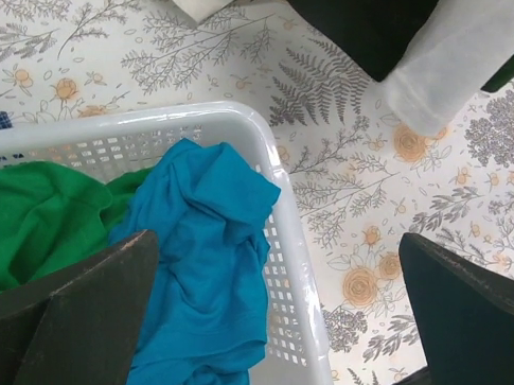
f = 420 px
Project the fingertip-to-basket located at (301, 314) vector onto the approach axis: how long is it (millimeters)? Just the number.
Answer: 46
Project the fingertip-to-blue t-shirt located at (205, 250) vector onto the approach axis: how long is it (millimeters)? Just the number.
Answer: 76
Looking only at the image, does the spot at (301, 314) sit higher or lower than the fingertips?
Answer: lower
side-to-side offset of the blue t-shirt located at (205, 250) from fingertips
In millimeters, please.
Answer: 54 to the left
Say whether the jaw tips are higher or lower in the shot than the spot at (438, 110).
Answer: lower
